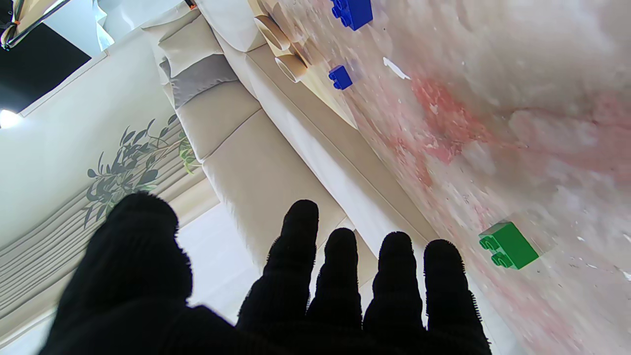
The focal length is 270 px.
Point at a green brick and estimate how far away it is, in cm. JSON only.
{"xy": [507, 244], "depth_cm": 21.1}
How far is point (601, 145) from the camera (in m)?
0.11
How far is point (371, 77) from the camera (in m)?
0.31
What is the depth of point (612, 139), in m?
0.10
